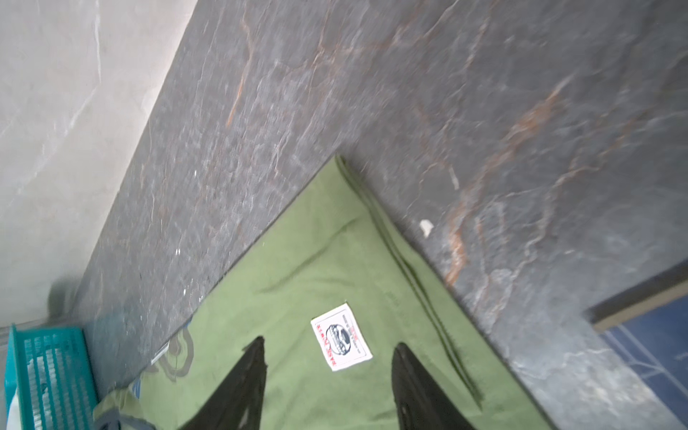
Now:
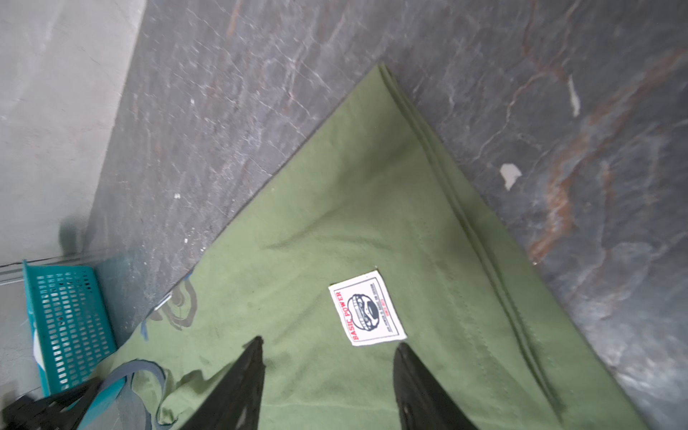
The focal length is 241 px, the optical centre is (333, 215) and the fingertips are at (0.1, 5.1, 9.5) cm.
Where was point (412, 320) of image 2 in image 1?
[375, 341]
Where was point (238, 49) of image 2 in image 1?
[235, 135]
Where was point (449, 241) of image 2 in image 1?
[392, 276]
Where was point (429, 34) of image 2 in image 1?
[367, 136]
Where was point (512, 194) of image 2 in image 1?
[430, 240]
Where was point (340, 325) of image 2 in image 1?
[321, 354]
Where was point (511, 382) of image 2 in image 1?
[445, 381]
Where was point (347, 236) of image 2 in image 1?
[322, 278]
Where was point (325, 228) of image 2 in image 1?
[305, 273]
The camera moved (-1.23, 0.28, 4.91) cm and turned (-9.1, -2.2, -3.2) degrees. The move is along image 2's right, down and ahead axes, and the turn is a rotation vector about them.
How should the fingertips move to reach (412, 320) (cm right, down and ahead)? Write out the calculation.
In image 1: (375, 341)
Lens distortion: small
Corrected for the turn = (375, 341) rotated by (9.1, 2.2, 3.2) degrees = (376, 299)
Disparity in x = 376 - 412 = -36 px
Pixels from centre = 376 - 333 = 43 px
Depth = (focal length * move right - pixels from centre * move ahead) / disparity = (241 * (-1.23) - 43 * 4.91) / (-36) = (-296.43 - 211.13) / (-36) = -507.56 / (-36) = 14.1 cm
Right of the camera ≈ 4.7 cm
Down from the camera ≈ 5.7 cm
From the fingertips = (right, down, depth) - fingertips = (4.7, 5.7, 14.1) - (0.1, 5.1, 9.5) = (4.6, 0.6, 4.6) cm
Between the fingers? no
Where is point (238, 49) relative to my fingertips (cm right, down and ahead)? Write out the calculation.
In image 1: (235, 135)
Lens distortion: small, but non-square pixels can throw off triangulation
Depth ≈ 20.9 cm
Right of the camera ≈ -8.2 cm
Down from the camera ≈ -13.5 cm
From the fingertips = (right, down, depth) - fingertips = (-8.2, -13.5, 20.9) - (0.1, 5.1, 9.5) = (-8.3, -18.6, 11.4) cm
Between the fingers? no
